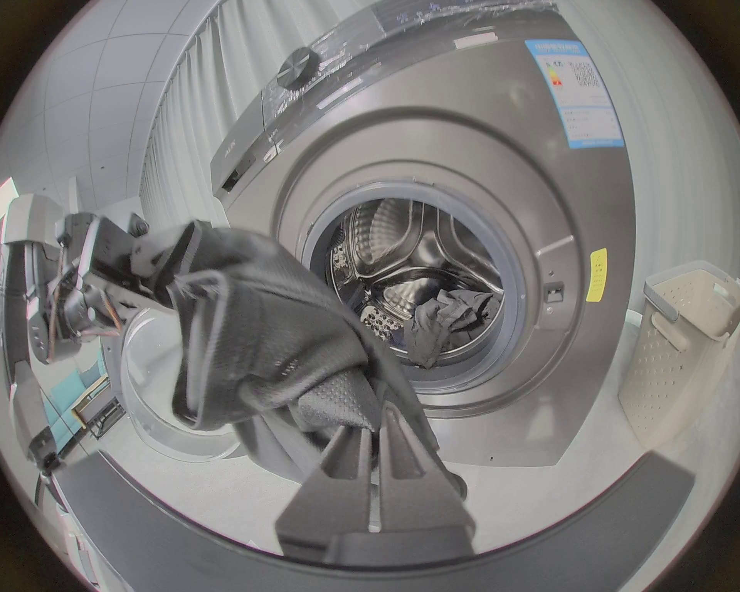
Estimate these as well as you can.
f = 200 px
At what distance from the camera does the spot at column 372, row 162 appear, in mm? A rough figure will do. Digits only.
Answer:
197
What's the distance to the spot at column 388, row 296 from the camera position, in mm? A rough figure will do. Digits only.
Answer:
645
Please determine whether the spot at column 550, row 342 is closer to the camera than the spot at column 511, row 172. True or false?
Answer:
false
